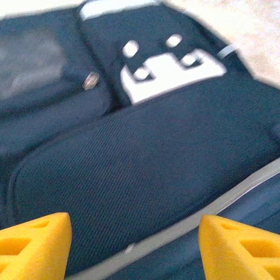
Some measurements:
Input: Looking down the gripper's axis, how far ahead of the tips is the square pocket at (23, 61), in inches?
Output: Around 6.9 in to go.
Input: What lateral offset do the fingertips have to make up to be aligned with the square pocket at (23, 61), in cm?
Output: 11.5 cm to the left.
